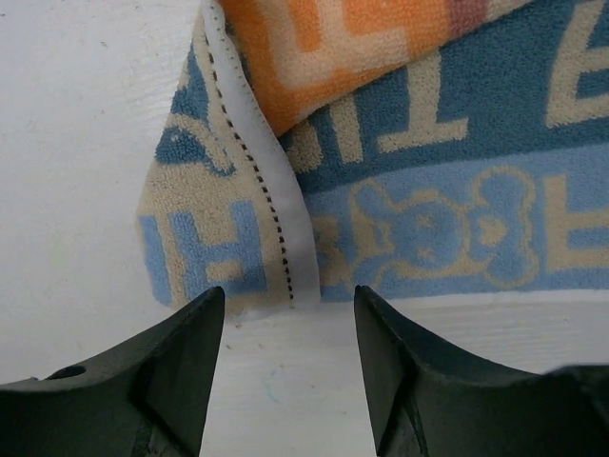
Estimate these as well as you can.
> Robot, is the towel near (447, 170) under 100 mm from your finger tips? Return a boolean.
True
